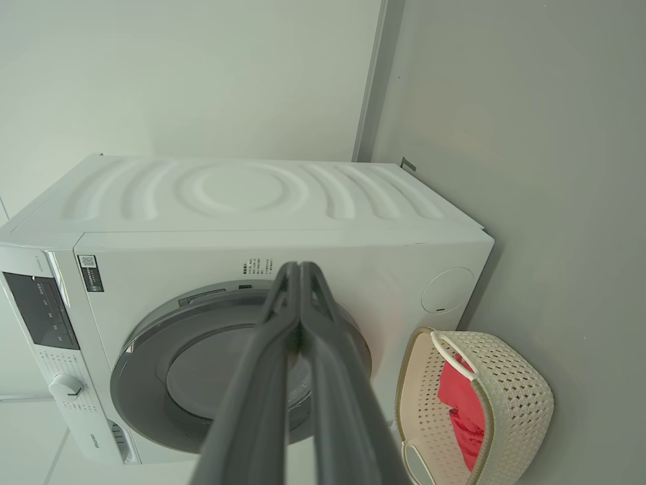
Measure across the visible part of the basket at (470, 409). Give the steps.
Real span ~ 25.7 cm
Edge pixels: (396, 403), (550, 417)
Span in pixels = sqrt((550 - 396)**2 + (417 - 403)**2) = 155 px
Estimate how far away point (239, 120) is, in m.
0.920
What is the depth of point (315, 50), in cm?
84.3
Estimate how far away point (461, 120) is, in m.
0.665
